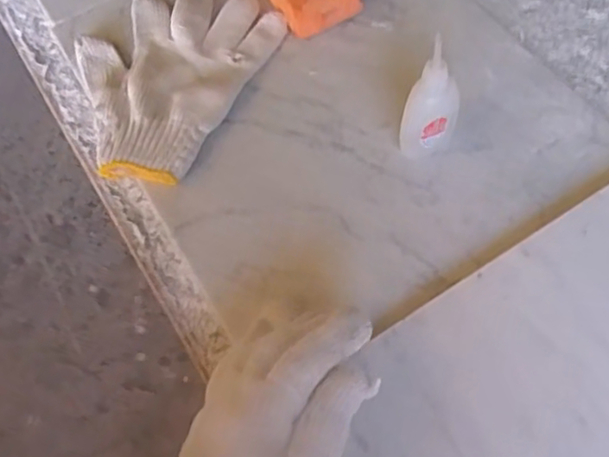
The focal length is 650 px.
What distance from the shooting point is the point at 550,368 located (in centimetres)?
36.8

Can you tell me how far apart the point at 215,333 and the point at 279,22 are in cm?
26.4

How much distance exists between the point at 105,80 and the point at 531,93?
33.0 centimetres

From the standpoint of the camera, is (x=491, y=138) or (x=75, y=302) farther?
(x=75, y=302)

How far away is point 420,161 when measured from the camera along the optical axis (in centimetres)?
45.8

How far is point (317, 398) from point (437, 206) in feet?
0.567

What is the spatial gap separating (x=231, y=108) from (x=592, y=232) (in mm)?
268

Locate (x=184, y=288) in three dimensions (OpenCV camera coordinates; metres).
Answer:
(-0.082, 0.041, 0.442)

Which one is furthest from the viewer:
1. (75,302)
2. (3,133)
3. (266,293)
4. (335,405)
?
(3,133)

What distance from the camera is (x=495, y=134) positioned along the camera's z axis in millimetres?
466

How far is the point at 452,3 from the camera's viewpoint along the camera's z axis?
1.759 ft

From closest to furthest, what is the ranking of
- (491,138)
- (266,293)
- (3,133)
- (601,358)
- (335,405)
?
1. (335,405)
2. (601,358)
3. (266,293)
4. (491,138)
5. (3,133)

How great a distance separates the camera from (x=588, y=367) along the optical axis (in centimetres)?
36.6

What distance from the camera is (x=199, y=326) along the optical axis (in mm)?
427

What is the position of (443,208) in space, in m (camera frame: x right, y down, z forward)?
(0.094, -0.013, 0.441)

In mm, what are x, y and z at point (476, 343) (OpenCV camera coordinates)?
(100, 67, 380)

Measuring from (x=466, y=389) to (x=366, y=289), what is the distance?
0.281ft

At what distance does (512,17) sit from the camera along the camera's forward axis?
0.529 m

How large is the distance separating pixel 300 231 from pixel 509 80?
19.8cm

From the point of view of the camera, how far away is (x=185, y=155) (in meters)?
0.468

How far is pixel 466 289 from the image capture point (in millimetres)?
397

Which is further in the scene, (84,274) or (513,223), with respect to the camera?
(84,274)

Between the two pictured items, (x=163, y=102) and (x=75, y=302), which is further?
(x=75, y=302)
